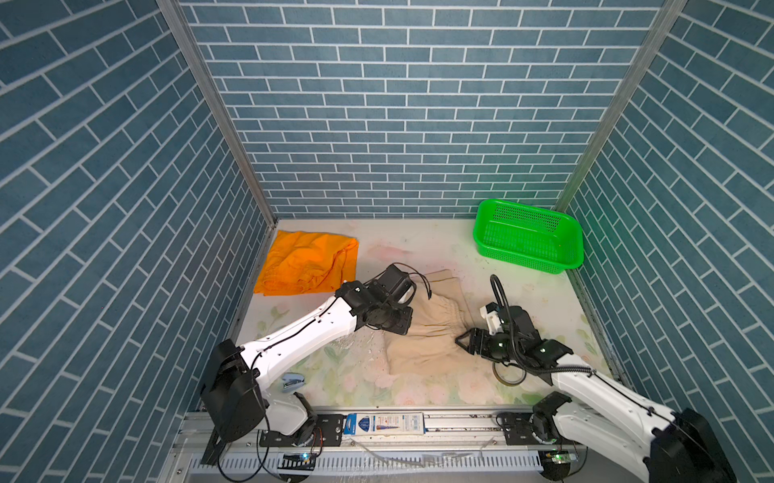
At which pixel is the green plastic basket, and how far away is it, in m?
(537, 239), 1.180 m
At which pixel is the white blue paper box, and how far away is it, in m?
(355, 424), 0.753 m
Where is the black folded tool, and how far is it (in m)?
(214, 451), 0.704 m
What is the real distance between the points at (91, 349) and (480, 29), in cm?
110.0
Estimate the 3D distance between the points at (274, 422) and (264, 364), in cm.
21.4
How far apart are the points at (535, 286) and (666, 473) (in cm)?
67.1
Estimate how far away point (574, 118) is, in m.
0.953
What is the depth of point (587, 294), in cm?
107.3
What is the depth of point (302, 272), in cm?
101.5
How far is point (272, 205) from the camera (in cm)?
124.2
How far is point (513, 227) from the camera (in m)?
1.222
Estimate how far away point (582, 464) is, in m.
0.698
